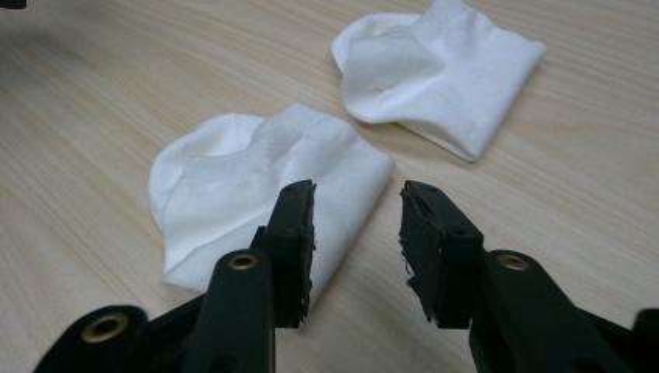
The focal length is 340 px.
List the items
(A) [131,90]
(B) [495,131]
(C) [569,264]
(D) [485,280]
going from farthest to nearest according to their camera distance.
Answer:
(A) [131,90]
(B) [495,131]
(C) [569,264]
(D) [485,280]

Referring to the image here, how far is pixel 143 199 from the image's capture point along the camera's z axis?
159mm

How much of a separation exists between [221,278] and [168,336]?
0.045 feet

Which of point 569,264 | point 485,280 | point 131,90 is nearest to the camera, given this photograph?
point 485,280

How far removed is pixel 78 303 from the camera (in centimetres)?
13.7

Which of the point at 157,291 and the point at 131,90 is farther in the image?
the point at 131,90

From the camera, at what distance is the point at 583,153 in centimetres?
15.2

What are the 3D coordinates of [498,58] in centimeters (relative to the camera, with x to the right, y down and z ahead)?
(8.3, -6.3, 16.6)

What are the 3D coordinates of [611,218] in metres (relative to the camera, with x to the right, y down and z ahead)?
(0.115, 0.013, 0.136)

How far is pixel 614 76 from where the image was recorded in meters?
0.173

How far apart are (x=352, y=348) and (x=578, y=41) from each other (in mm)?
204

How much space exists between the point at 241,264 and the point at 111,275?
0.104 meters

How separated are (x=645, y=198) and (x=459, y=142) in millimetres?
78

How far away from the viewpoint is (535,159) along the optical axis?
0.501 ft

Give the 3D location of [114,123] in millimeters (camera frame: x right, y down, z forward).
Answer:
(-119, -35, 186)

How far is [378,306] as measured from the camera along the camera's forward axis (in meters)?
0.127

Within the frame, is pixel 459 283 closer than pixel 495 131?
Yes

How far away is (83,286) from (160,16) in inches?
7.29

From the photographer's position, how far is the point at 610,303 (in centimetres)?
12.1

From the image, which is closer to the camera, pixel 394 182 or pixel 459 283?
pixel 459 283

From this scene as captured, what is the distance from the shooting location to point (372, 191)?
0.141 metres

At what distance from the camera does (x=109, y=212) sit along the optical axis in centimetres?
15.7

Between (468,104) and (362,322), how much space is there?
0.346ft
